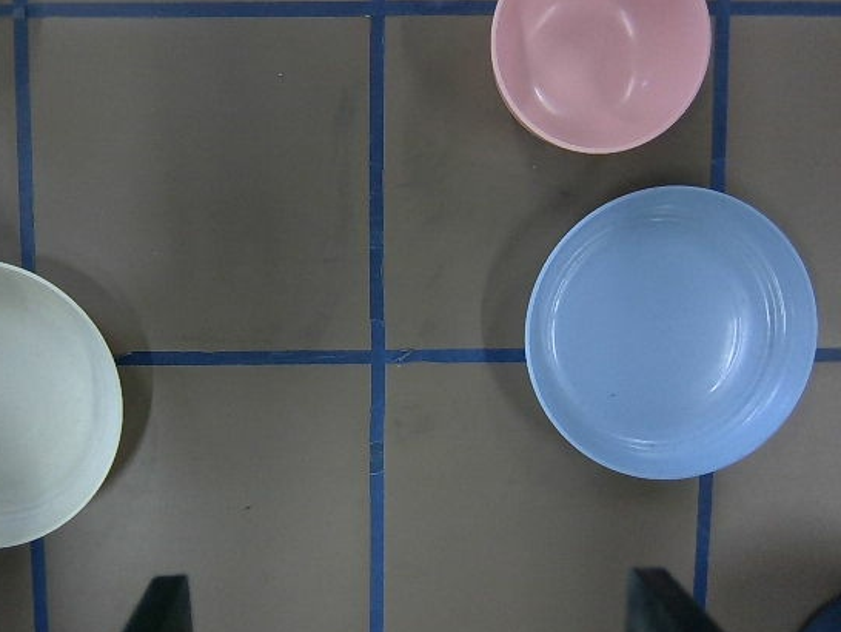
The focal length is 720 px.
sideways and vertical correction to aim the gripper at the pink plate @ [599, 40]? 156 millimetres to the right, then 216 millimetres up.
How far sideways must you move the gripper to be aligned with the blue plate @ [672, 315]? 214 millimetres to the right.
How far does the TCP still need to travel forward to reach the level of the blue plate @ [672, 315]? 353 millimetres.
Estimate the vertical offset, in the gripper's frame, from the end-effector axis to the blue plate @ [672, 315]. 29 millimetres up.
